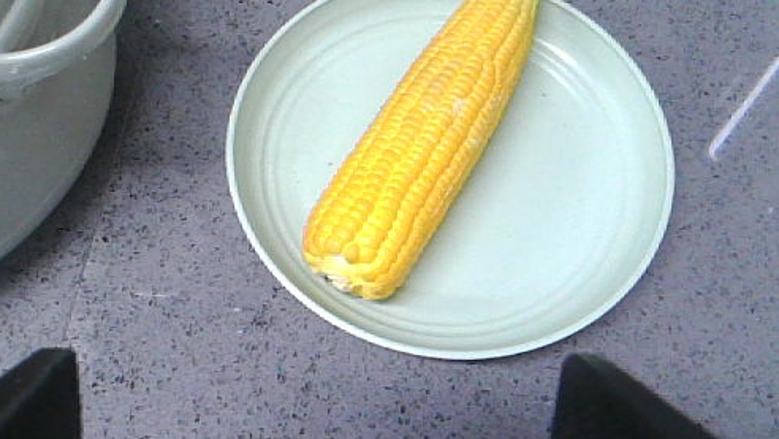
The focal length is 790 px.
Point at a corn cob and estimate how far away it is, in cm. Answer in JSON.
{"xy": [379, 213], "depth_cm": 30.9}
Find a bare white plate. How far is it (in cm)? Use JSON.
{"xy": [554, 225], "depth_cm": 35.2}
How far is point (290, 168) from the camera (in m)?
0.366
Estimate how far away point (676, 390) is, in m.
0.331
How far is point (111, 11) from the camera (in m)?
0.264
